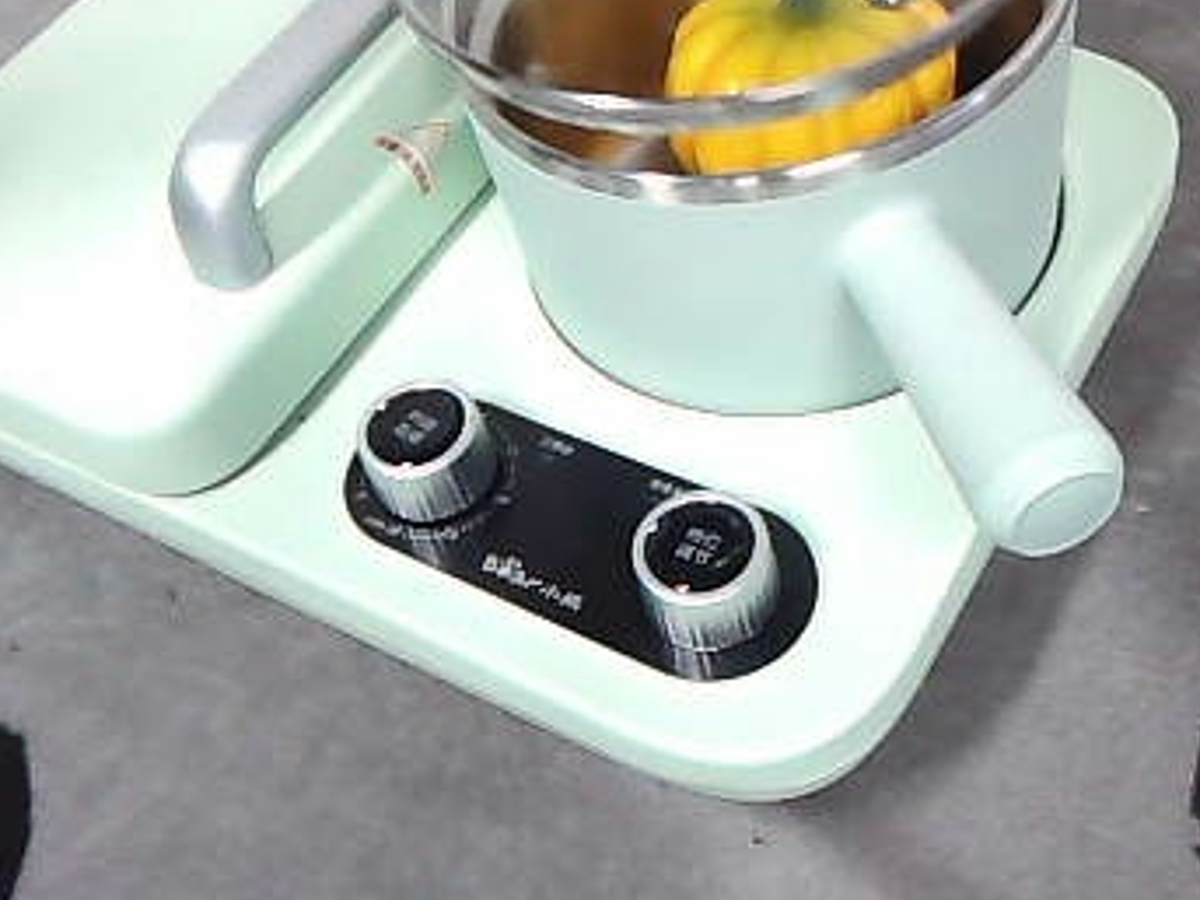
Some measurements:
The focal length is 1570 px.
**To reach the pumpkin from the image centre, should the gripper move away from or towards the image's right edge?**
Towards.

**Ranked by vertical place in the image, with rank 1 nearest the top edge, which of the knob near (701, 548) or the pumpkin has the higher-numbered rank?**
The knob.

